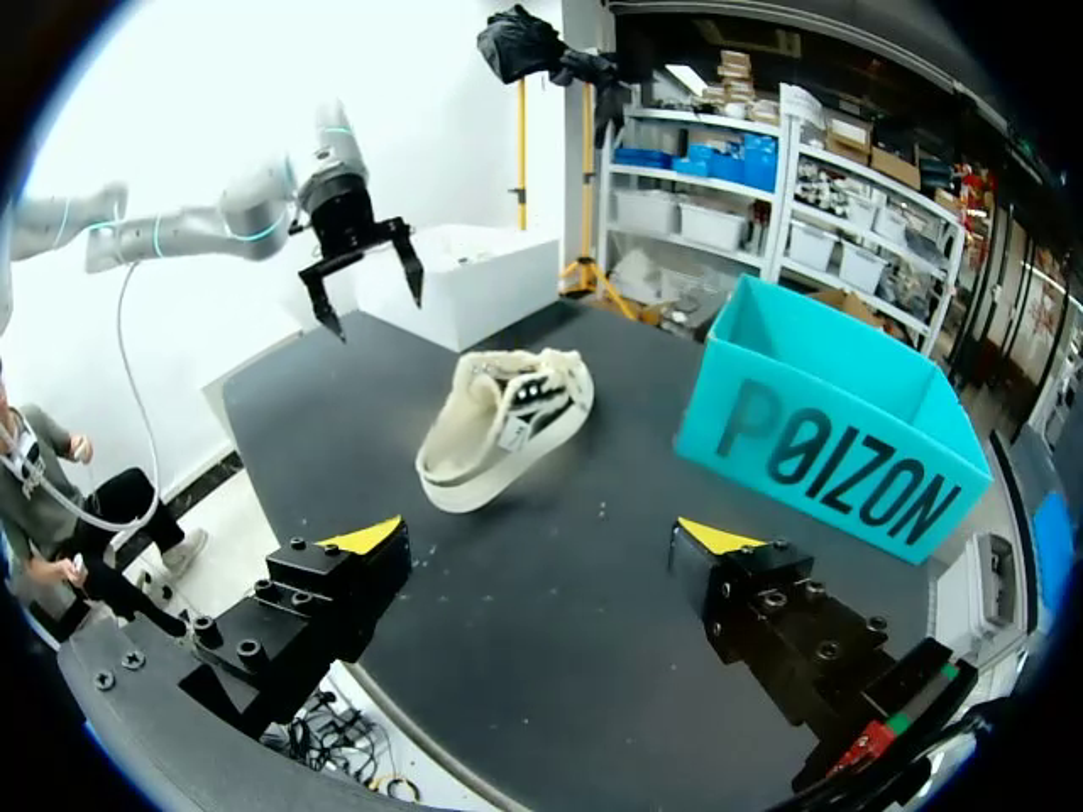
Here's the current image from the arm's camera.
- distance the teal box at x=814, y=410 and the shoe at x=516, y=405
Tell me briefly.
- It comes to 11.4in.
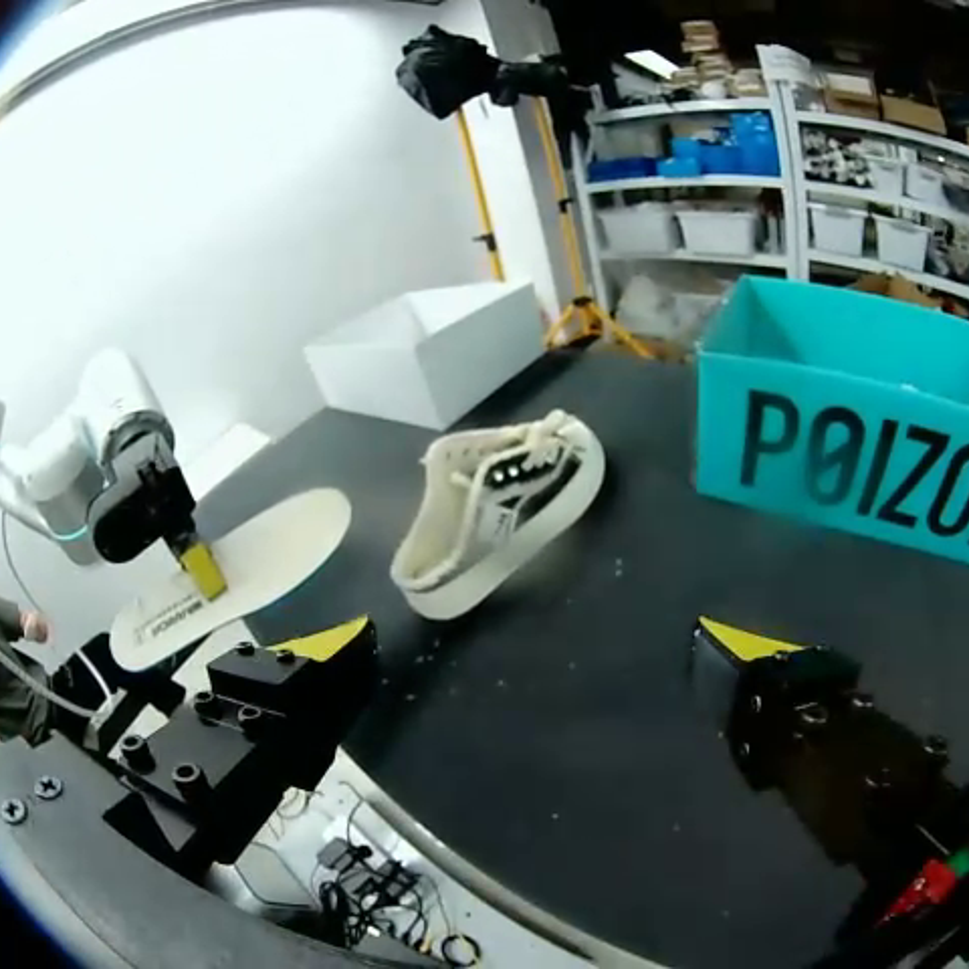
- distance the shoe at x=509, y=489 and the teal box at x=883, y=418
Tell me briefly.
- It comes to 12.6in.
